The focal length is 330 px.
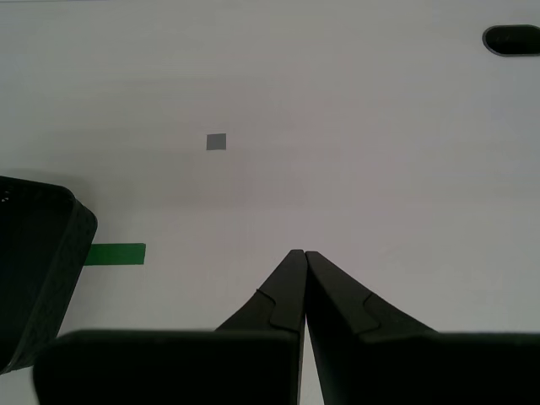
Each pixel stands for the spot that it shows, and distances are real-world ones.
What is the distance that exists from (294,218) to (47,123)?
0.344 meters

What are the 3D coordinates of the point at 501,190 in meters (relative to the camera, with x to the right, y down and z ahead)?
(0.262, -0.016, 0.375)

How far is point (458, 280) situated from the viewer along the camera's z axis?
33.6cm

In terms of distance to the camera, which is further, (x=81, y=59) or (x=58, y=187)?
(x=81, y=59)

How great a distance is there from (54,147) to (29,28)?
22.1 cm

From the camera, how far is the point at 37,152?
0.407 m

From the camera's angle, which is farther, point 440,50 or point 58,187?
point 440,50

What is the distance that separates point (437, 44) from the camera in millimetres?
462

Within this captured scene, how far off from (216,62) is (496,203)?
0.396 m

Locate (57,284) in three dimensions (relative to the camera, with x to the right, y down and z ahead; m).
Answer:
(-0.214, 0.080, 0.318)

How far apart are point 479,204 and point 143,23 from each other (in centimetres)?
51.8

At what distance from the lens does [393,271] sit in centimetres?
34.1

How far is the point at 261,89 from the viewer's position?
432 mm

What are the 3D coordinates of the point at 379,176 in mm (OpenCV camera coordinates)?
(122, -32, 383)

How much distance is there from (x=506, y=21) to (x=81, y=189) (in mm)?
624

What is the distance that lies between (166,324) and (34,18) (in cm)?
50.0

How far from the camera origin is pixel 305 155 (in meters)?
0.396

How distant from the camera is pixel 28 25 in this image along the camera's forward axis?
0.484 metres

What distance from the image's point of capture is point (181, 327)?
0.330 meters

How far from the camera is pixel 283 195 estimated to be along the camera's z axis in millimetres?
377
